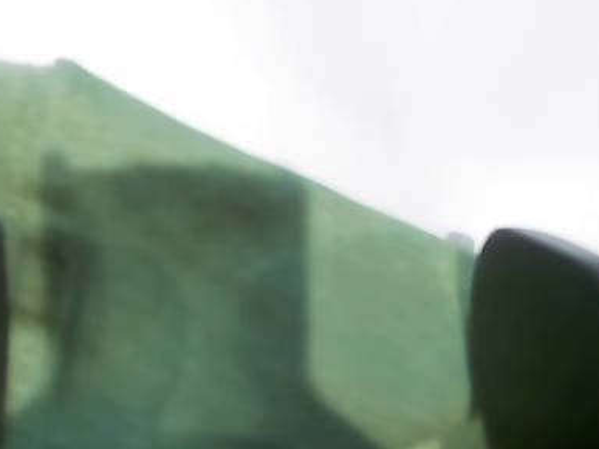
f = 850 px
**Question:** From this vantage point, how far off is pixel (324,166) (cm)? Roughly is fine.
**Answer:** Approx. 12 centimeters.

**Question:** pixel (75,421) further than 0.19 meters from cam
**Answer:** No.

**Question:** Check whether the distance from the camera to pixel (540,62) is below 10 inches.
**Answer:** Yes.

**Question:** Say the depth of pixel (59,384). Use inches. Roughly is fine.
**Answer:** Approx. 5 inches.

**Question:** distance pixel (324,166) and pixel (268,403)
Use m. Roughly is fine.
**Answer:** Approx. 0.03 meters.

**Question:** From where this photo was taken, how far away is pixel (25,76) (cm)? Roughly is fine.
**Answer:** Approx. 11 centimeters.

